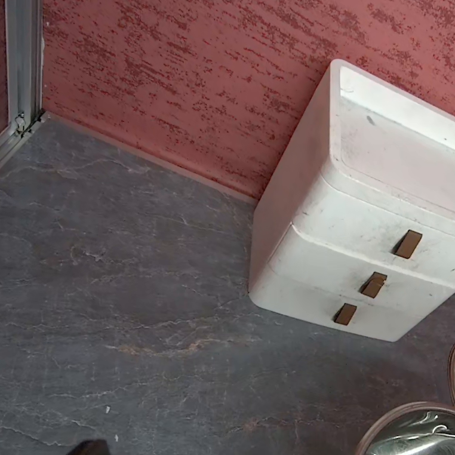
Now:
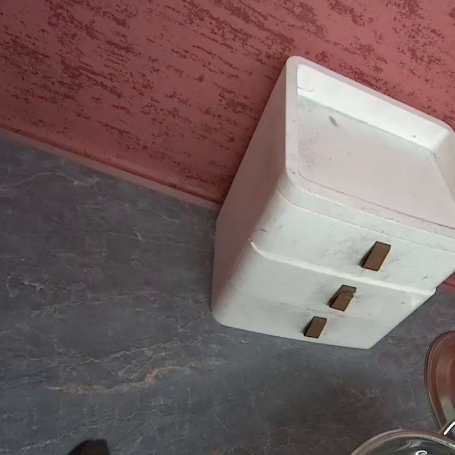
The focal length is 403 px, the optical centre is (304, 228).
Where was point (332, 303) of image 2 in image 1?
[363, 290]
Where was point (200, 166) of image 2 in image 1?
[242, 161]
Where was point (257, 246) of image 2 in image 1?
[297, 228]
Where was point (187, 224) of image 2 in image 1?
[227, 214]
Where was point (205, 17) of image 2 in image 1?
[258, 22]
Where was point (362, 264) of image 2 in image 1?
[394, 251]
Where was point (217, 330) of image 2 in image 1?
[253, 311]
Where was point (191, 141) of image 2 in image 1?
[235, 137]
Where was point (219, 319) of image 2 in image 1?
[255, 301]
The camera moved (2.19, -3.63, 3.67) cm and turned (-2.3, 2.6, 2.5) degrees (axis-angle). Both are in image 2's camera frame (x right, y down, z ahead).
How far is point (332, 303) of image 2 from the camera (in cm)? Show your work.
In image 1: (363, 290)
Lens distortion: small, but non-square pixels can throw off triangulation
Depth by eye ~ 50.9 cm
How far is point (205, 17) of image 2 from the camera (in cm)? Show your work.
In image 1: (258, 22)
Lens distortion: small, but non-square pixels can throw off triangulation
Depth by eye ~ 49.2 cm
